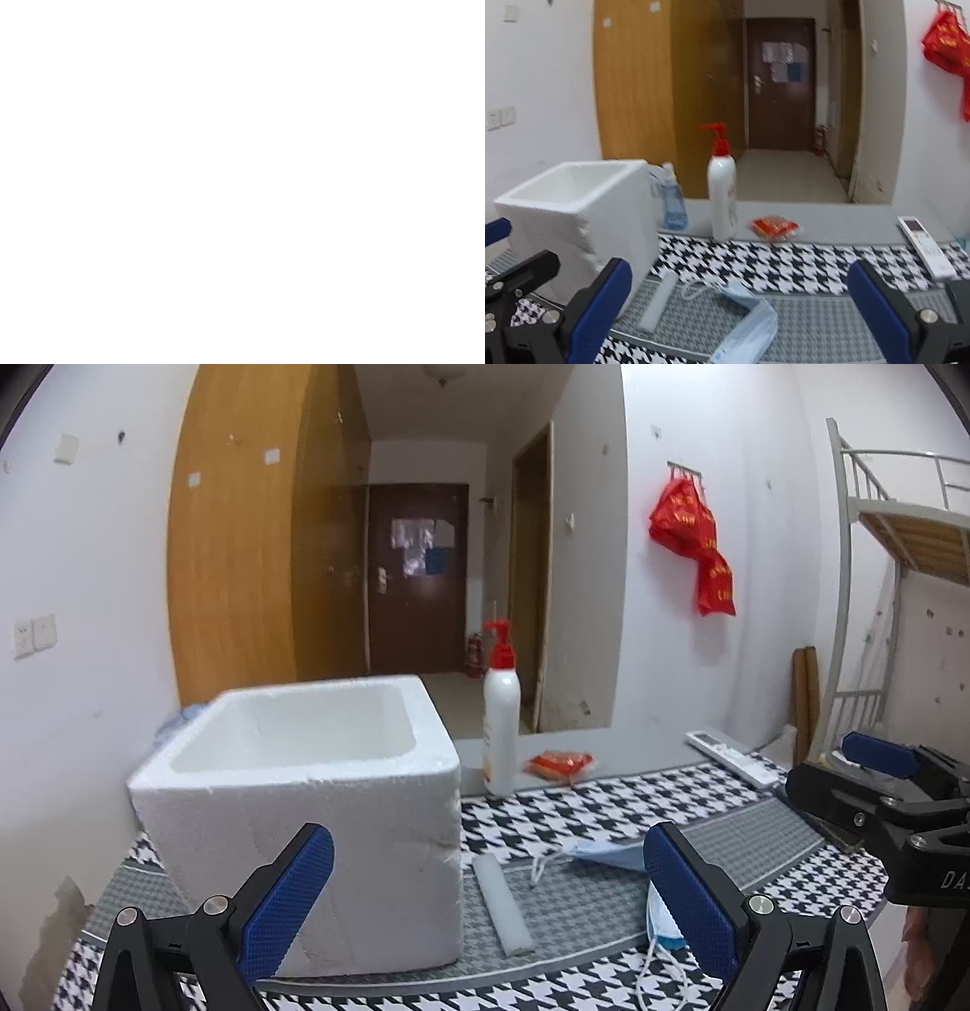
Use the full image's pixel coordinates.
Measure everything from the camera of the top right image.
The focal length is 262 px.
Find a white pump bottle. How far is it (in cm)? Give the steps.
Pixel: (721, 193)
Edge pixels: (717, 122), (727, 240)
Span in the image = √((727 - 717)² + (240 - 122)²) = 118 px
Physical span ≈ 20.0 cm
Distance from the camera = focal length · physical span / span in the image = 262 · 20.0 / 118 = 44.4 cm
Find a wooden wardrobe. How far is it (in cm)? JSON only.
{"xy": [653, 65], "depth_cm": 135.4}
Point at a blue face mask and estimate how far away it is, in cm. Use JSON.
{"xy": [745, 333], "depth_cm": 24.4}
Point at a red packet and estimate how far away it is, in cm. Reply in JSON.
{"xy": [774, 227], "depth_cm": 45.1}
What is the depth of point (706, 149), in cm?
209.0
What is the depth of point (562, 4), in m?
0.981
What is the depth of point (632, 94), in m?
1.442
